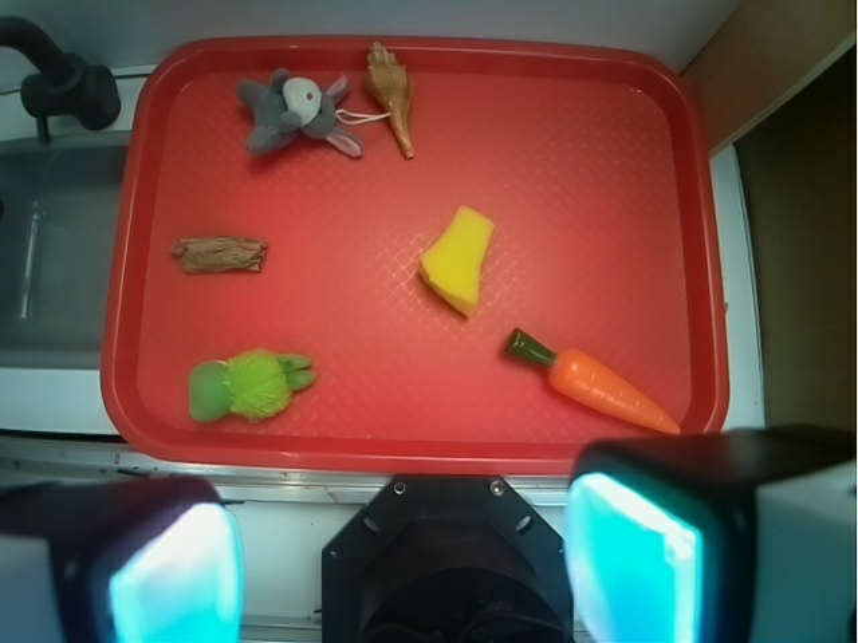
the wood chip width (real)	2.4 cm.
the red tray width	41.0 cm.
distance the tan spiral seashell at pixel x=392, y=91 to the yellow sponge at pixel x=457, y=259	13.1 cm.
